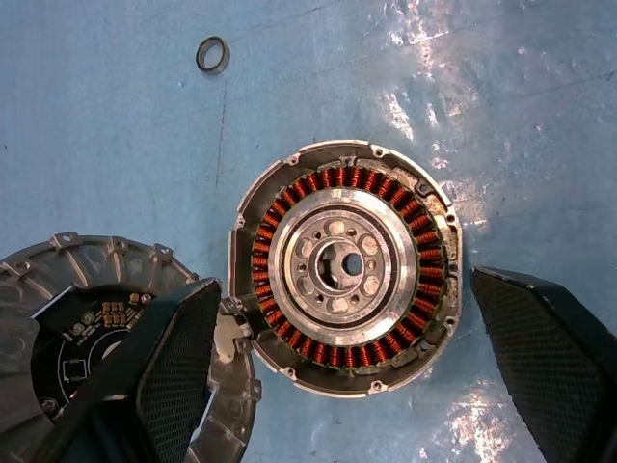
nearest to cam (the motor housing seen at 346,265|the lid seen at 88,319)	the lid
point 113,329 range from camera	105 mm
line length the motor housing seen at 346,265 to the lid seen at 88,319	87 mm
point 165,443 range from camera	69 mm
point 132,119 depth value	221 mm
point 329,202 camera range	142 mm
